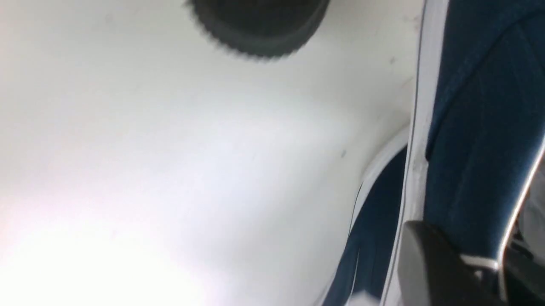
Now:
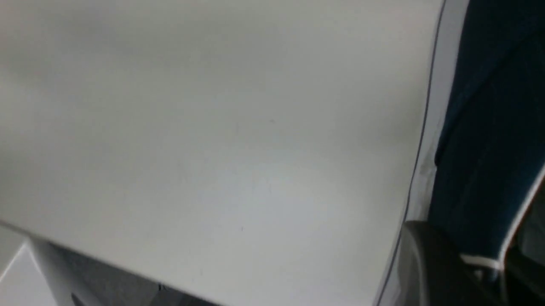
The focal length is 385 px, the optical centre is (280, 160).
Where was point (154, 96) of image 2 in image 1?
out of view
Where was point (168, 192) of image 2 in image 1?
out of view
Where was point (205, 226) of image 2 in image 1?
out of view
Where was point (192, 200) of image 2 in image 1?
out of view
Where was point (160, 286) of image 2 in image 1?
out of view
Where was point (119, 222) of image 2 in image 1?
out of view
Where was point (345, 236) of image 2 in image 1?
out of view
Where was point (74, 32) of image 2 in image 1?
out of view
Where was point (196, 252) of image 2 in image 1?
out of view
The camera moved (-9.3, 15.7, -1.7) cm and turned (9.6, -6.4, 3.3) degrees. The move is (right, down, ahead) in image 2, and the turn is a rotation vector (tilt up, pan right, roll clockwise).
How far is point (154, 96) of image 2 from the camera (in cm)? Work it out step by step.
Match in image 1: out of view, so can't triangulate
Estimated depth ≈ 34.9 cm
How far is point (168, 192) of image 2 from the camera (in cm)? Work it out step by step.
Match in image 1: out of view, so can't triangulate
Estimated depth ≈ 33.3 cm
